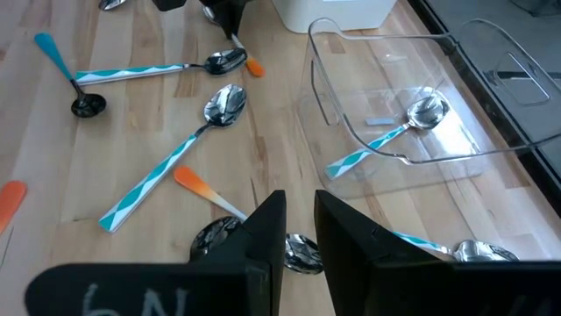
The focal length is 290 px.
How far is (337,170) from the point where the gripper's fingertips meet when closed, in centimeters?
21.1

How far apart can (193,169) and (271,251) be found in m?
0.249

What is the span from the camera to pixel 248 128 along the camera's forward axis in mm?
335

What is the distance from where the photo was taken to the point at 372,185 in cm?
32.1

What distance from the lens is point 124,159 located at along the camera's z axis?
289 mm

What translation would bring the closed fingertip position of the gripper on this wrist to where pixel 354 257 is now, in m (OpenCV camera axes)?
(0.008, 0.006, -0.040)

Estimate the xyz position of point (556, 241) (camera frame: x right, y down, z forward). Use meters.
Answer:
(0.314, 0.098, 0.321)

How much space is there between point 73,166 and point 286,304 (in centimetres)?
24.1

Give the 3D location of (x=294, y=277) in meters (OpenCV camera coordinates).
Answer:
(0.014, 0.110, 0.258)

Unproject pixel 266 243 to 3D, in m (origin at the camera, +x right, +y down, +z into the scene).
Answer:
(-0.003, 0.020, 0.066)

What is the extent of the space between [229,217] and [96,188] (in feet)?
0.427

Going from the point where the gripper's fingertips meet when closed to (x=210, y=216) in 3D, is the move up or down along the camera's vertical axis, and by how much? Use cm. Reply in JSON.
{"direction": "down", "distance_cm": 4.0}

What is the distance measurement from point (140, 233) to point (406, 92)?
38.4 cm

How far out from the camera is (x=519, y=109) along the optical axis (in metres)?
0.409

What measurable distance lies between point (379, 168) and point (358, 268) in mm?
286

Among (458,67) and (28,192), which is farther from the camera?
(458,67)

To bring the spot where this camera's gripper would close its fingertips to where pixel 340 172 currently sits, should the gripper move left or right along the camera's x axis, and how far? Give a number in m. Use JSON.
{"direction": "right", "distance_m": 0.057}

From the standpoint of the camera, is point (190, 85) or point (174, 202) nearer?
point (174, 202)

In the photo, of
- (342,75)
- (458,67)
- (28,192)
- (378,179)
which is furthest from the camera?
(458,67)

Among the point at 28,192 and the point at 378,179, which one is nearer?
the point at 28,192

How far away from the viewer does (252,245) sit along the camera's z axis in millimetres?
65

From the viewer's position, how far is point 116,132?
0.304 meters

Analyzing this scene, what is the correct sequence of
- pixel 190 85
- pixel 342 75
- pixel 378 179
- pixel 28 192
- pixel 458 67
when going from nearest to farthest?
pixel 28 192 → pixel 378 179 → pixel 190 85 → pixel 342 75 → pixel 458 67

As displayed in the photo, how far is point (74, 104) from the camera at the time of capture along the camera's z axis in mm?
301

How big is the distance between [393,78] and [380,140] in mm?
137

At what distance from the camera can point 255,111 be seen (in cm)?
34.9

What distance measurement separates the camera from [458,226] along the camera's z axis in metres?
0.312
